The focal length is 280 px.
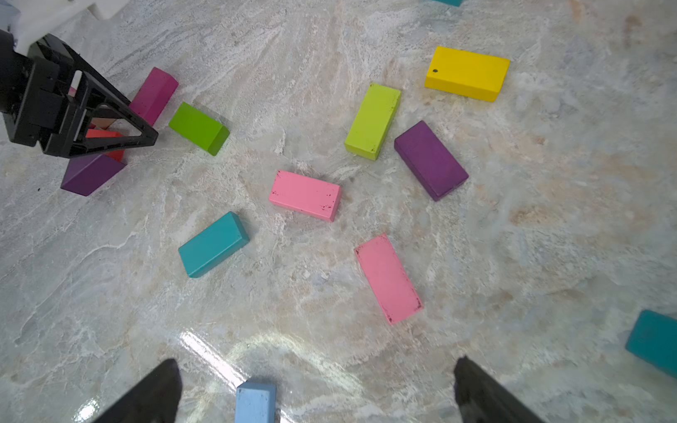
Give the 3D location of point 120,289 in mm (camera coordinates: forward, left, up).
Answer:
(266, 219, -73)

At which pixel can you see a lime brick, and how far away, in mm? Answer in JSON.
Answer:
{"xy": [372, 119], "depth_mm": 252}

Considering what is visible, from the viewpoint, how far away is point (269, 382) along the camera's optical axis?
0.227 metres

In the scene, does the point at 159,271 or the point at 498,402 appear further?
the point at 159,271

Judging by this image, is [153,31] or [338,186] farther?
[153,31]

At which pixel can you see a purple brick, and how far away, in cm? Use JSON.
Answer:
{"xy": [429, 164], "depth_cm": 23.4}

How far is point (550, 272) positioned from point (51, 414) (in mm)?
453

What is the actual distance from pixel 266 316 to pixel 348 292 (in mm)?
75

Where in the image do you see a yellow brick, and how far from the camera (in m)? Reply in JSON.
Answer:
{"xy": [467, 72], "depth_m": 0.247}

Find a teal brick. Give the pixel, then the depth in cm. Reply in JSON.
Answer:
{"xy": [212, 245], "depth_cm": 24.7}

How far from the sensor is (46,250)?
0.291 meters

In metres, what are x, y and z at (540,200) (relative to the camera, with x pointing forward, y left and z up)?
(0.230, -0.158, 0.008)

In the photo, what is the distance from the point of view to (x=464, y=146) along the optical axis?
24.8 cm

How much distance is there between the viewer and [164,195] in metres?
0.284

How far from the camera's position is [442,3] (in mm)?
285

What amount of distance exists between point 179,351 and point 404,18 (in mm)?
368

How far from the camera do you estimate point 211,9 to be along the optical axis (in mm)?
333

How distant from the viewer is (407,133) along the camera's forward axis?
0.801 ft

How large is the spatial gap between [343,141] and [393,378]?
7.57 inches

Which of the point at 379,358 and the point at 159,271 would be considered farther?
the point at 159,271

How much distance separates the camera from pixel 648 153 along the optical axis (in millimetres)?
227

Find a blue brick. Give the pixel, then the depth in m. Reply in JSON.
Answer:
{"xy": [254, 422], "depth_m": 0.208}
